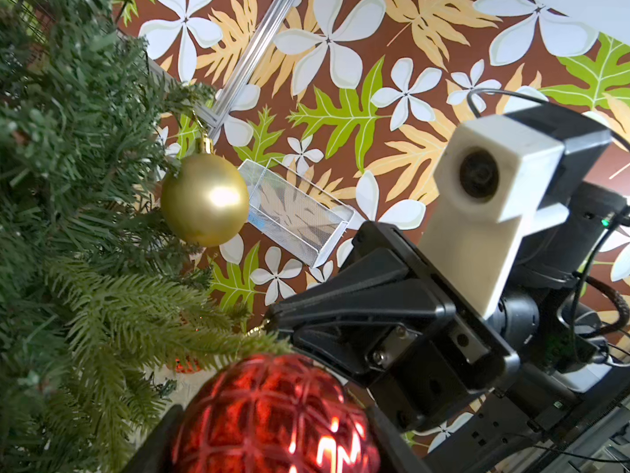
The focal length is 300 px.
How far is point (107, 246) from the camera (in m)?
0.182
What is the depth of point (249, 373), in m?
0.074
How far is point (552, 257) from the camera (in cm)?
17.6
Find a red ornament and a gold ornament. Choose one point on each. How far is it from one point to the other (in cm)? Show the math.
Red ornament: at (274, 449), depth ≈ 6.0 cm
Gold ornament: at (206, 195), depth ≈ 17.7 cm
Difference in the image plane ≈ 8.1 cm
Depth difference = 17.7 − 6.0 = 11.7 cm
Total distance = √(difference in the image plane² + depth difference²) = √(8.1² + 11.7²) = 14.2 cm
